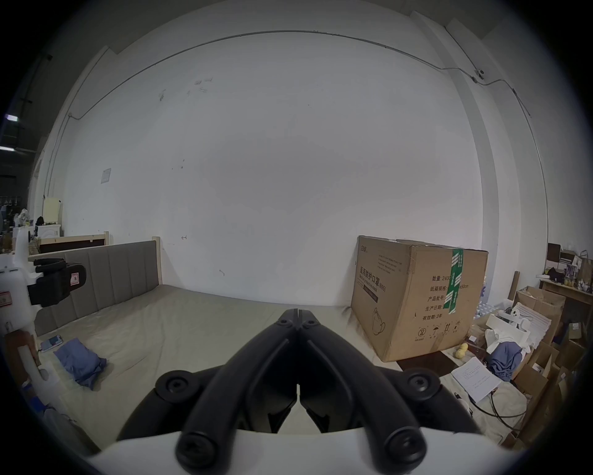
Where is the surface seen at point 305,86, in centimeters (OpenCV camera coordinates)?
(7.6, -121.4, 107.3)

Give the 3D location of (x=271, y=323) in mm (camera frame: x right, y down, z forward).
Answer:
(-133, 459, 871)

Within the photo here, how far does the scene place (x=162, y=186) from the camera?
44.62 inches

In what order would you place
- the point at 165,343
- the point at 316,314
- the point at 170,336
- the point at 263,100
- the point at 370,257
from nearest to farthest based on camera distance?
1. the point at 165,343
2. the point at 170,336
3. the point at 370,257
4. the point at 316,314
5. the point at 263,100

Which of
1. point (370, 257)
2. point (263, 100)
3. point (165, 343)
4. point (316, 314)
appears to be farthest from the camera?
point (263, 100)

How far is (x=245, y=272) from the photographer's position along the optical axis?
1163mm

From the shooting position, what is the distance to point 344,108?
1080 mm

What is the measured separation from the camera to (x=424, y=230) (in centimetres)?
113.1

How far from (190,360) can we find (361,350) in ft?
2.336

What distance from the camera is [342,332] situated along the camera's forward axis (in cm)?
80.7

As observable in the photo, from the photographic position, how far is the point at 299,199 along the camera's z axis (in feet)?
3.716

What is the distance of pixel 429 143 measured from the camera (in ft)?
3.530

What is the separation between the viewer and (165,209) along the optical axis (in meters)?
1.144

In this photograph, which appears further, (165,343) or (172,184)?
(172,184)

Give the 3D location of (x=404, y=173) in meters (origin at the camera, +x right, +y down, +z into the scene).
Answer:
(0.813, -0.482, 1.104)

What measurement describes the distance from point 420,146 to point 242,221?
1.526 meters

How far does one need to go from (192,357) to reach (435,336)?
101.4cm

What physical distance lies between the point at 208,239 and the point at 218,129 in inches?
33.53

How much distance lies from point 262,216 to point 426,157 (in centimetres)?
139.0

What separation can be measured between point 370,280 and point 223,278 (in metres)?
0.966

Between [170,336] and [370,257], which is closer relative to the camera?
[170,336]

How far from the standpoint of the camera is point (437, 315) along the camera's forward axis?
20.75 inches

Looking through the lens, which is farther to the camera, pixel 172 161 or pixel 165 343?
pixel 172 161
